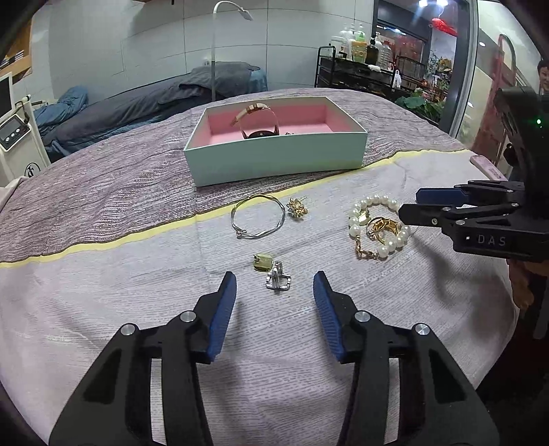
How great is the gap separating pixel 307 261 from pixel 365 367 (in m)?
0.105

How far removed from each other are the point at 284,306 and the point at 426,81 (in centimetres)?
544.7

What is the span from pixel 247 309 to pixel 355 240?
3.91 inches

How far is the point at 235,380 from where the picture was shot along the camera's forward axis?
93 mm

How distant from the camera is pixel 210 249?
16.5cm

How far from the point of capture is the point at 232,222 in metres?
0.184

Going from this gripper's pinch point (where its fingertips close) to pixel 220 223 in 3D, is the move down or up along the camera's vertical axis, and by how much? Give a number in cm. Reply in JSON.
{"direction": "up", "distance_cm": 3.3}

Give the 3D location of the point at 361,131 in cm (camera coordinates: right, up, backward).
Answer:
(10.0, 10.3, -20.9)

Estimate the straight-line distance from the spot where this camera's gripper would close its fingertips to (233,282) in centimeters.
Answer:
2.7

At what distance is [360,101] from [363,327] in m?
0.527

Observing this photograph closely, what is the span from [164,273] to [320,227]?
0.440 ft

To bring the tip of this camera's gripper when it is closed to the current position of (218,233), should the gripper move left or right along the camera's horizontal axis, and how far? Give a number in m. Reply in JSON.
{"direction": "left", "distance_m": 0.047}

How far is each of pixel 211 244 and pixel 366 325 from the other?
135mm

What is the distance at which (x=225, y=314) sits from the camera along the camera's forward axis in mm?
91

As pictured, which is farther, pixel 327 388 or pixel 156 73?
pixel 156 73

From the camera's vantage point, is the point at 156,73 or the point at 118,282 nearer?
the point at 118,282

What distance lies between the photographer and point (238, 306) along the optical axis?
13.0 cm

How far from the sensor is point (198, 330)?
0.231ft

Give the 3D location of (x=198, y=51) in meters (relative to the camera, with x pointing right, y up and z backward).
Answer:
(-0.536, 1.206, -1.063)

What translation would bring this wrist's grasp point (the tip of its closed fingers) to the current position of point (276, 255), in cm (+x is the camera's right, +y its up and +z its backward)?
(0.3, 0.9, -2.8)

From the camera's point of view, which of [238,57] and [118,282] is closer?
[118,282]

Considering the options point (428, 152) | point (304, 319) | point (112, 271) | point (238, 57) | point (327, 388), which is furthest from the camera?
point (238, 57)

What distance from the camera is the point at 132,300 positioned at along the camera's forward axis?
0.422 feet

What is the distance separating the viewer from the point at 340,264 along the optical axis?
148mm

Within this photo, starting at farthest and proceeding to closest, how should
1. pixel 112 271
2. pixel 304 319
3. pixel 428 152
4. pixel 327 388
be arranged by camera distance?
1. pixel 428 152
2. pixel 112 271
3. pixel 304 319
4. pixel 327 388

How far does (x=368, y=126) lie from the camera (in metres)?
0.319

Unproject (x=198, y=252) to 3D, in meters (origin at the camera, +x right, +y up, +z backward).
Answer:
(-0.061, -0.025, -0.164)
